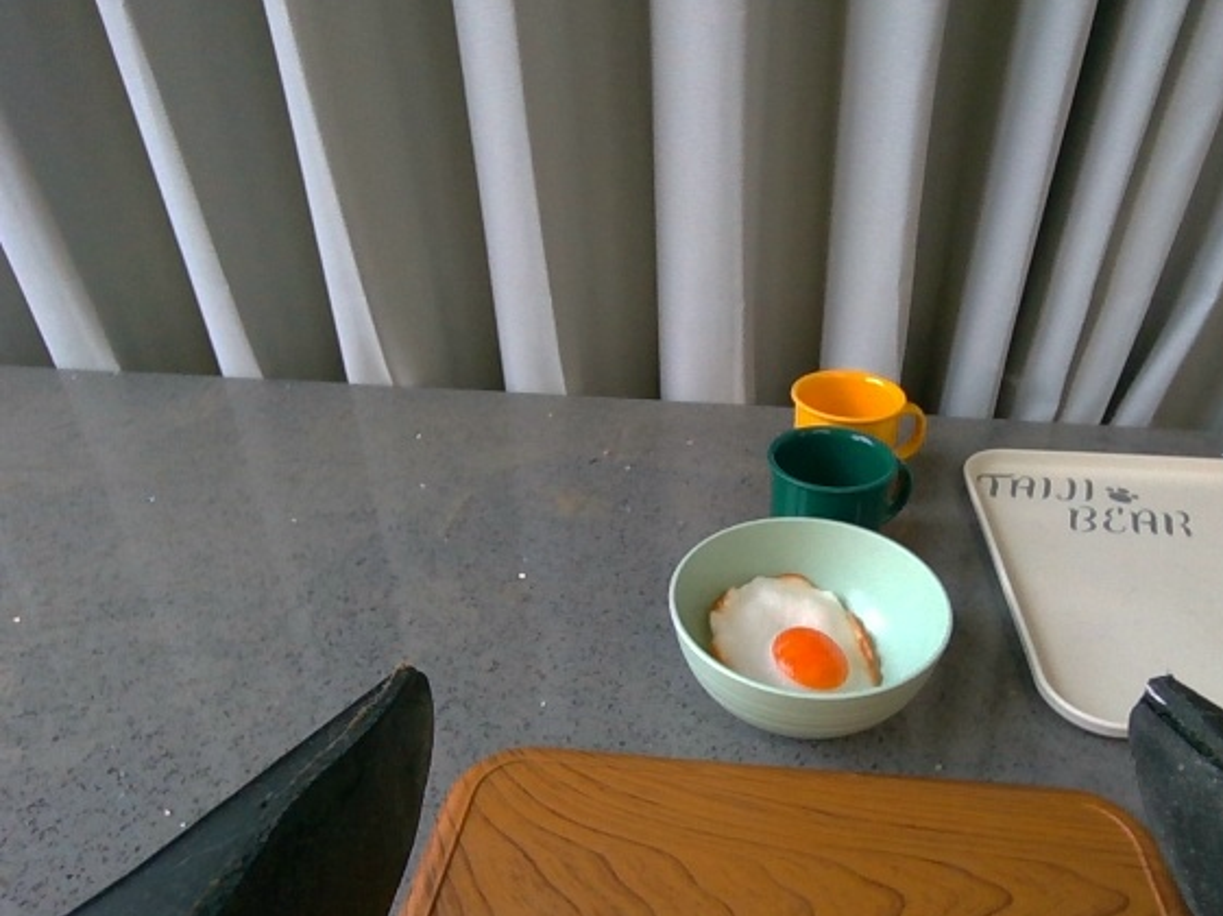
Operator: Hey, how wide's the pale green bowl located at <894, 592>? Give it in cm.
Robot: 12.4 cm
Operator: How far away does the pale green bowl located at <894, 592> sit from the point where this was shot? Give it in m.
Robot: 0.436 m
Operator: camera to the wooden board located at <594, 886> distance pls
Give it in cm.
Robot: 32.4 cm
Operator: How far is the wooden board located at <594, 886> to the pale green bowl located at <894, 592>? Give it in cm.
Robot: 20.4 cm
